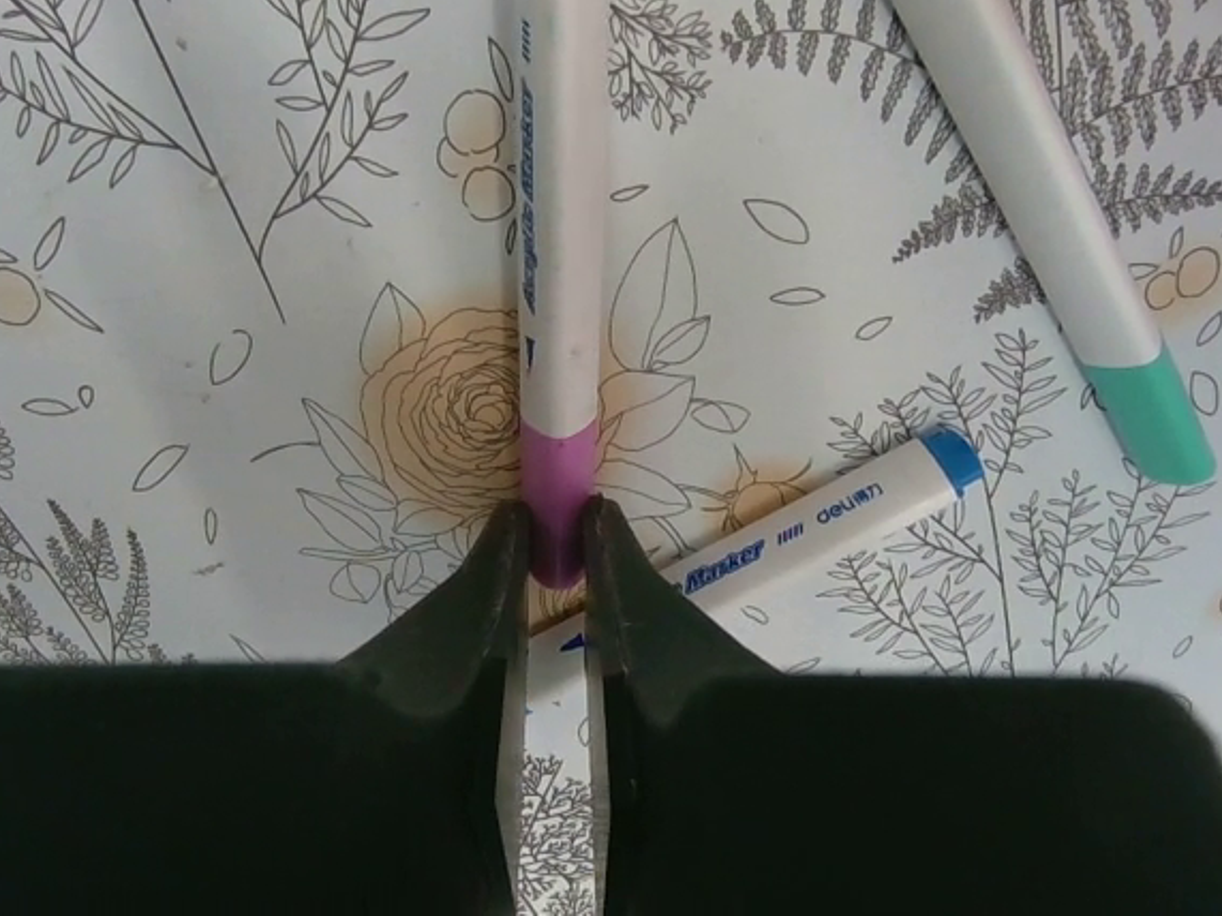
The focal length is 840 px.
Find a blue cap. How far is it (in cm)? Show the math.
Pixel: (944, 444)
Endpoints: (936, 428), (973, 483)
Span in pixels = √((973 − 936)² + (483 − 428)²) = 66 px
Real span ≈ 1.1 cm
Depth = focal length × real span / span in pixels = 840 × 1.1 / 66 = 14.0 cm
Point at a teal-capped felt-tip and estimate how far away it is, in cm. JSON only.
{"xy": [1146, 401], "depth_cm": 14.3}
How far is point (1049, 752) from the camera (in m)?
0.03
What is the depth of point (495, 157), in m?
0.13
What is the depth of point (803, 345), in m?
0.14
